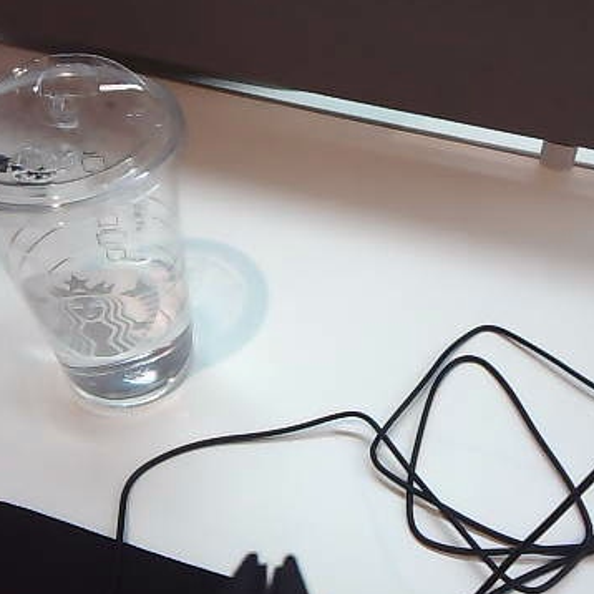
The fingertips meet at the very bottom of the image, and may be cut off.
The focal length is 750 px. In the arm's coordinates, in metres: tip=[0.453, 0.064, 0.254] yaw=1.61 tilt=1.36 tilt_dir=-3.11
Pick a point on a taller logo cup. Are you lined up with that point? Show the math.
Taller logo cup: at (87, 231)
Where the gripper would land if lowered vertically: below the picture
Offset right in the picture ≈ -0.089 m
Offset up in the picture ≈ 0.179 m
Picture right, in the arm's axes = (cos(yaw), sin(yaw)) = (cos(1.61), sin(1.61)) = (-0.039, 0.999)
Picture up, in the arm's axes = (-sin(yaw), cos(yaw)) = (-0.999, -0.039)
Move = offset right × picture right + offset up × picture up = -0.089 × (-0.039, 0.999) + 0.179 × (-0.999, -0.039) = (-0.175, -0.096) m
Goal = tip + move = (0.453, 0.064) + (-0.175, -0.096) = (0.278, -0.032) m
Length of the move = √((-0.175)² + (-0.096)²) = 0.200 m
Lined up (within 0.02 m)? 0.200 ≥ 0.02, so no
